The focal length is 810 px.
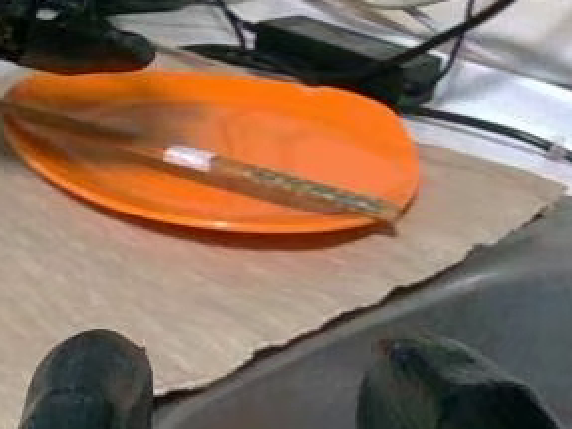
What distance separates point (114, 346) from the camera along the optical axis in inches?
3.82

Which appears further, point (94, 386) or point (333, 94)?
point (333, 94)

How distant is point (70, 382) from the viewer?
0.08 m

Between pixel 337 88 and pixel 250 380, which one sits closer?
pixel 250 380

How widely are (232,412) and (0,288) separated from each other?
0.326ft

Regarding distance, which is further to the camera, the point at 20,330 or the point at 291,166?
the point at 291,166

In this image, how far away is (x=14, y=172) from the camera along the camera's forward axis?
0.39m

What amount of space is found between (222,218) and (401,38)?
1.010 feet

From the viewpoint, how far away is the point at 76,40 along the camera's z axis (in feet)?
1.15

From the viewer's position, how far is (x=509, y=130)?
53.8cm

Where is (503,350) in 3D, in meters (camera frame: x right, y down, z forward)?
(0.105, 0.067, 0.399)

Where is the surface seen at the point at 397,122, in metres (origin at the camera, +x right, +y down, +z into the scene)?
(0.064, -0.053, 0.491)

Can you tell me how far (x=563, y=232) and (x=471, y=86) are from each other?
0.608 ft

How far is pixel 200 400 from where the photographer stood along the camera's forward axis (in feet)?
0.86

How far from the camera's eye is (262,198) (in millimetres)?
386

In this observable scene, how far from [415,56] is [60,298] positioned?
0.34m

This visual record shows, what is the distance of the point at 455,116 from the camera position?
54.7 cm

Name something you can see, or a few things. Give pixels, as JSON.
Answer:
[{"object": "plate", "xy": [220, 142]}]
